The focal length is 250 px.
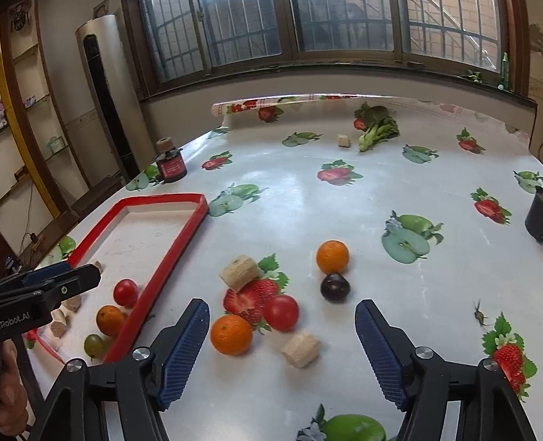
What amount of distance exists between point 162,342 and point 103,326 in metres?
0.203

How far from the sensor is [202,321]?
0.346 feet

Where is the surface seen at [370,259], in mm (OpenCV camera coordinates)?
(108, 42, 257)

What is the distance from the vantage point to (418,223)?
0.286 m

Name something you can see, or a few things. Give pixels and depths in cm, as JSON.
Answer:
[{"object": "small black-and-red jar", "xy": [170, 163], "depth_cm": 48.2}, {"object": "dark plum", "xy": [335, 287], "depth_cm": 21.6}, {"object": "orange", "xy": [230, 334], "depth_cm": 18.7}, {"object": "red tomato", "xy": [280, 312], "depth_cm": 20.2}, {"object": "beige chunk", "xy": [300, 348], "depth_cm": 17.4}]

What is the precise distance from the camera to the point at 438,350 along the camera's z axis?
0.528 feet

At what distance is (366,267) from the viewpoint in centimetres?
25.0

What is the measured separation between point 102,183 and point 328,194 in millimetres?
1732

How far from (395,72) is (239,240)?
1.216 metres

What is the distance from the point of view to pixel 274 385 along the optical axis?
17.2 cm

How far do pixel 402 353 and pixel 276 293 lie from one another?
0.184 meters

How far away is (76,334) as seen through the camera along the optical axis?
0.226m

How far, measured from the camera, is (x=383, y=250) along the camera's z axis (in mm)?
263

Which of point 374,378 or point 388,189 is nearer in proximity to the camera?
point 374,378

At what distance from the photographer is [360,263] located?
0.255m

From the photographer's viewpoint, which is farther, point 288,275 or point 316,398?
point 288,275

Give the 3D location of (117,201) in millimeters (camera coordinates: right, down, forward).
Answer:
(-323, -44, 460)

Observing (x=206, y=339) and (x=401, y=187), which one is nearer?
(x=206, y=339)
